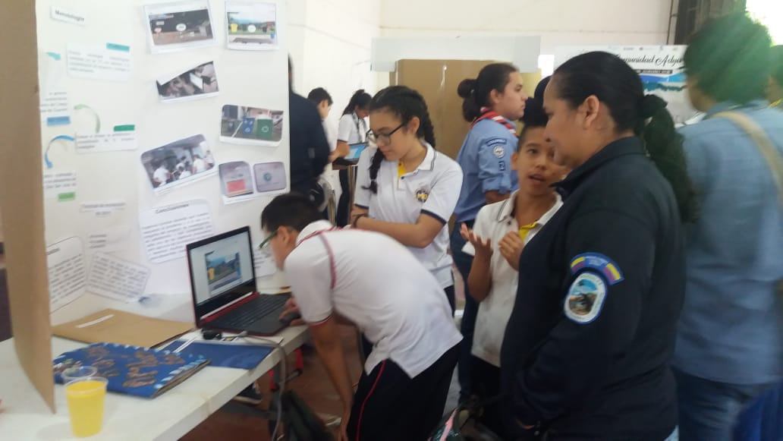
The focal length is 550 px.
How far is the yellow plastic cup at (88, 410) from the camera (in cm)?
103.3
